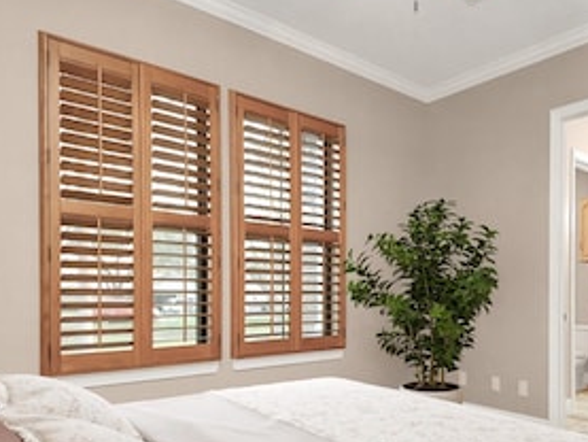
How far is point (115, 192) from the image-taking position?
11.1 ft

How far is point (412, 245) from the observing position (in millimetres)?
4077

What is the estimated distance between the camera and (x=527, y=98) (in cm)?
401

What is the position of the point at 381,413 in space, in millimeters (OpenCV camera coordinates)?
(330, 717, 1943)

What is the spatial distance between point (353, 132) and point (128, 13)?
167 cm

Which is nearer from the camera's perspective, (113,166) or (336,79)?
(113,166)

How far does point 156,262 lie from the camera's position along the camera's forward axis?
346 centimetres

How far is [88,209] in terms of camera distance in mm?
3284

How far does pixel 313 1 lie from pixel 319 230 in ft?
4.95

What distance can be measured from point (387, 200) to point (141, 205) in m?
1.98

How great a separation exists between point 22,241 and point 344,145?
7.32 ft

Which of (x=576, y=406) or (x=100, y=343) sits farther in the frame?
(x=576, y=406)

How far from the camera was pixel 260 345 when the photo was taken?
12.3 feet

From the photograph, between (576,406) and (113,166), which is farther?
(576,406)

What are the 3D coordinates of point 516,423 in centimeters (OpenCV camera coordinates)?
(78, 71, 171)

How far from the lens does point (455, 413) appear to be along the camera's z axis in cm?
188

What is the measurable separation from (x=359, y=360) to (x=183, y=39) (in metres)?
2.49

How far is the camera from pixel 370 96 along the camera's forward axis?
15.1 feet

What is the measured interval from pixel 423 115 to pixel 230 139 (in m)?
1.96

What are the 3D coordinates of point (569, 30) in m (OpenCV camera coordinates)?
(1.92, -1.32, 3.61)

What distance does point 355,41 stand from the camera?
13.7 ft
